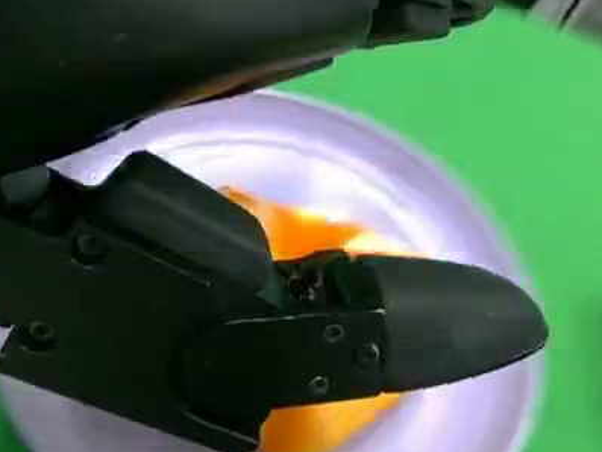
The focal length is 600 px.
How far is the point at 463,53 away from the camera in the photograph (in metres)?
0.413

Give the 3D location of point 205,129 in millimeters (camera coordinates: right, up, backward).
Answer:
(-41, 43, -270)

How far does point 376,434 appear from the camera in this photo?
21.0 centimetres

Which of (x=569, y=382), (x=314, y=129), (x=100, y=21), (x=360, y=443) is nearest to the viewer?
(x=100, y=21)

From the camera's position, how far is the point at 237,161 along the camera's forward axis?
0.896ft

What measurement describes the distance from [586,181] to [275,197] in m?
0.206

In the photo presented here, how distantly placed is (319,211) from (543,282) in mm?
118

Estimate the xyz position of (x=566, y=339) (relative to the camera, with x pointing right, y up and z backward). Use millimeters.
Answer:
(123, -53, -265)

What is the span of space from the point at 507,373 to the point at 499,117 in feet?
0.656

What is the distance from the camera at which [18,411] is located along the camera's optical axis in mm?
167

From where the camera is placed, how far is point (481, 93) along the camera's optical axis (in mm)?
385

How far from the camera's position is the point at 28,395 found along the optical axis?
0.176 m

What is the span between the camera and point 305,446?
0.181 m

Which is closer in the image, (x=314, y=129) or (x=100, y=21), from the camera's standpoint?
(x=100, y=21)

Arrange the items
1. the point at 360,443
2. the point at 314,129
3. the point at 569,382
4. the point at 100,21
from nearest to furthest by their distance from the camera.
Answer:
the point at 100,21
the point at 360,443
the point at 569,382
the point at 314,129

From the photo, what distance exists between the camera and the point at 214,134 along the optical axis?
0.273 metres

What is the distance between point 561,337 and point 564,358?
11 millimetres

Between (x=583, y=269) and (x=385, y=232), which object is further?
(x=583, y=269)

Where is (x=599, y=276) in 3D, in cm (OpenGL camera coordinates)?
(15.7, -2.7, -29.8)

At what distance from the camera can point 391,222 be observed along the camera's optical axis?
0.277 m

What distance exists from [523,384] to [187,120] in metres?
0.175

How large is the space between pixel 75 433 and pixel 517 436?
0.451 feet

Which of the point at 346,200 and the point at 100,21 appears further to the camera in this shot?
the point at 346,200
